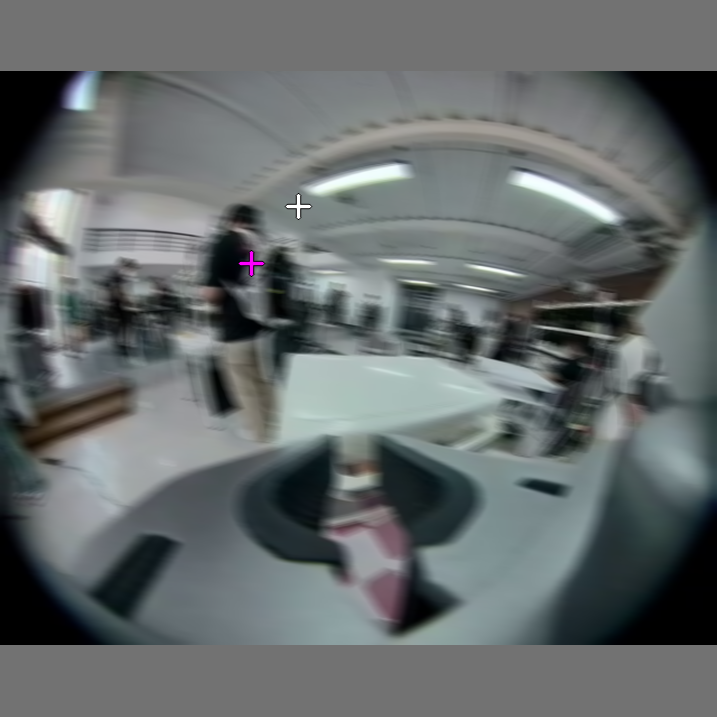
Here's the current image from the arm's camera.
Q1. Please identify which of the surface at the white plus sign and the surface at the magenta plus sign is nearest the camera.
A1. surface at the magenta plus sign

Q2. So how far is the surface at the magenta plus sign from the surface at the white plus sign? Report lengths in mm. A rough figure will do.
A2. 2769

